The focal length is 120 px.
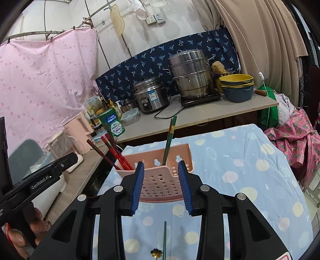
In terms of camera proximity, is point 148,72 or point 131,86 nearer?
point 148,72

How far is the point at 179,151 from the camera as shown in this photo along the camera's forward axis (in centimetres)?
30.0

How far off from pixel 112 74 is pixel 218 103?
103.5 cm

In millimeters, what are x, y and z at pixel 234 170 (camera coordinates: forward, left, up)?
(320, -226, -110)

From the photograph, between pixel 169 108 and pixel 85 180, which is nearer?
pixel 85 180

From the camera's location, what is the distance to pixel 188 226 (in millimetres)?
234

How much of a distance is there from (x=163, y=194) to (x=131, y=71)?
111.6cm

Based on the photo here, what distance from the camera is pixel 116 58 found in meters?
1.088

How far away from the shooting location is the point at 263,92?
1.921 ft

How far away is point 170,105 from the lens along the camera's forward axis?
3.245 ft

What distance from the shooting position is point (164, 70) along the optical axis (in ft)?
3.367

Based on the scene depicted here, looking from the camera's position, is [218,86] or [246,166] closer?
[246,166]

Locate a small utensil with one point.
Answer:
[156, 253]

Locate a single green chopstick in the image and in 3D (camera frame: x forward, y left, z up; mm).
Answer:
[164,238], at (221, -10, -250)

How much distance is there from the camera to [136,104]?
1.128m

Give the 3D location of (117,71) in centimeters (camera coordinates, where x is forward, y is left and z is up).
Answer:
(107.2, 43.4, 63.4)

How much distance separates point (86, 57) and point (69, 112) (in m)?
0.619

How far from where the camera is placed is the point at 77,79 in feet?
2.908

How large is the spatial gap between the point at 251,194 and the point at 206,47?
1131mm
